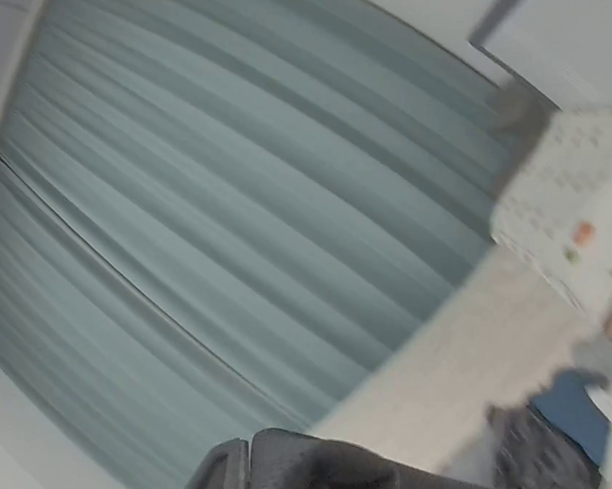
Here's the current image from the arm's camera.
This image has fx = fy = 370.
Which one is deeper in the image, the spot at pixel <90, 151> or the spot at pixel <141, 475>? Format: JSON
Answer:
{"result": "spot at pixel <141, 475>"}
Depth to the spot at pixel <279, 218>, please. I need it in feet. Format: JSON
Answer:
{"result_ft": 5.2}
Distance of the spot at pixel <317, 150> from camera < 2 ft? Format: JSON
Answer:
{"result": false}
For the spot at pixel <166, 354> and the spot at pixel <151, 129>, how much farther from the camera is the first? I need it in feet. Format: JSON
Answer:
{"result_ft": 0.8}
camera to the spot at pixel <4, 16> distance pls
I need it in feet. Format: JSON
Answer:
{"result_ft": 4.7}
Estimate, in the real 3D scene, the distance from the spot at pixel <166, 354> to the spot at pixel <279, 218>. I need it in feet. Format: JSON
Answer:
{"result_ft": 3.2}
